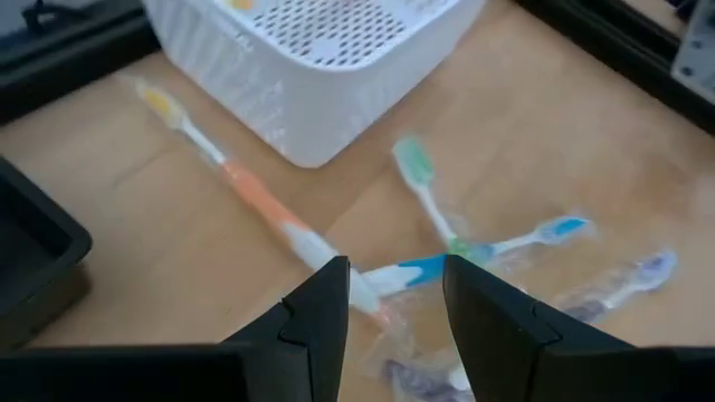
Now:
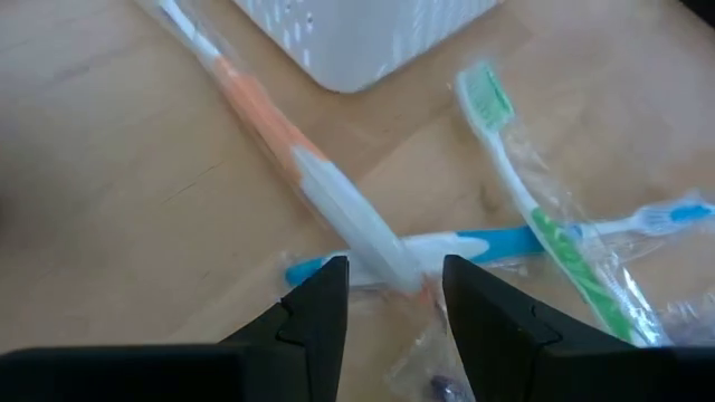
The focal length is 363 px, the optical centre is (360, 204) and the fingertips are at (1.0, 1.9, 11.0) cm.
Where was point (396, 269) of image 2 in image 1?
[359, 295]
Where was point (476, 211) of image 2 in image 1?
[414, 245]
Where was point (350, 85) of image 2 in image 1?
[315, 162]
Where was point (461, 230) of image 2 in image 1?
[403, 261]
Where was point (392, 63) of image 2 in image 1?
[345, 142]
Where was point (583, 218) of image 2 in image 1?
[495, 239]
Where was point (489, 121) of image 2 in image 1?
[419, 177]
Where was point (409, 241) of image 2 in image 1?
[367, 275]
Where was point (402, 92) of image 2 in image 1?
[355, 159]
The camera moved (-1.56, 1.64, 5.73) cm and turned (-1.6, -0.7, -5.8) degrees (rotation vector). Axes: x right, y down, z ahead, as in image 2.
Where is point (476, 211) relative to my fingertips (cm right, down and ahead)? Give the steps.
Match in image 1: (414, 245)
Lens distortion: small
Corrected for the turn = (414, 245) rotated by (1.6, 0.7, 5.8) degrees = (414, 240)
Parallax in x = 414 - 476 = -62 px
Pixels from centre = 414 - 360 = 54 px
Depth = (focal length × move right - pixels from centre × move ahead) / parallax = (363 × (-1.56) - 54 × 5.73) / (-62) = (-566.28 - 309.42) / (-62) = -875.7 / (-62) = 14.1 cm
Right of the camera = (x - centre x) × depth / focal length = (476 - 360) × 14.1 / 363 = 4.5 cm
Down from the camera = (y - centre y) × depth / focal length = (211 - 204) × 14.1 / 363 = 0.3 cm
From the fingertips = (right, down, depth) - fingertips = (4.5, 0.3, 14.1) - (1.0, 1.9, 11.0) = (3.5, -1.6, 3.1) cm
Between the fingers? no
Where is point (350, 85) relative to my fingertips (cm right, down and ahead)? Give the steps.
Match in image 1: (315, 162)
Lens distortion: small
Corrected for the turn = (315, 162) rotated by (1.6, 0.7, 5.8) degrees = (324, 148)
Parallax in y = 148 - 85 = 63 px
Pixels from centre = 148 - 204 = -56 px
Depth = (focal length × move down - pixels from centre × move ahead) / parallax = (363 × 1.64 - (-56) × 5.73) / 63 = (595.32 - (-320.88)) / 63 = 916.2 / 63 = 14.5 cm
Right of the camera = (x - centre x) × depth / focal length = (350 - 360) × 14.5 / 363 = -0.4 cm
Down from the camera = (y - centre y) × depth / focal length = (85 - 204) × 14.5 / 363 = -4.8 cm
From the fingertips = (right, down, depth) - fingertips = (-0.4, -4.8, 14.5) - (1.0, 1.9, 11.0) = (-1.4, -6.7, 3.5) cm
Between the fingers? no
